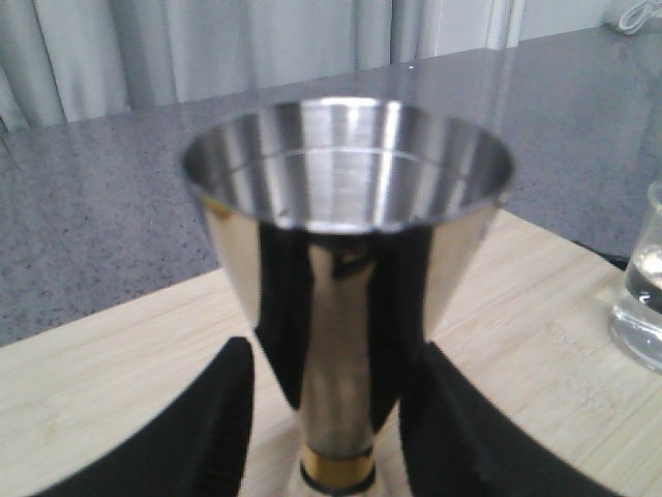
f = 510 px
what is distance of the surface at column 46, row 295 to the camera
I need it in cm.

25.7 centimetres.

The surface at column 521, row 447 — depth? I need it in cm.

Close to 7.5 centimetres.

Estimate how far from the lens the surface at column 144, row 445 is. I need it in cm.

7.0 centimetres or so.

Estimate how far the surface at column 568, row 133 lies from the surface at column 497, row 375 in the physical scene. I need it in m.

Just about 0.357 metres.

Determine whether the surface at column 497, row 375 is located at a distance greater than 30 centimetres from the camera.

no

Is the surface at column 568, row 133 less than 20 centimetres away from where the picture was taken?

no

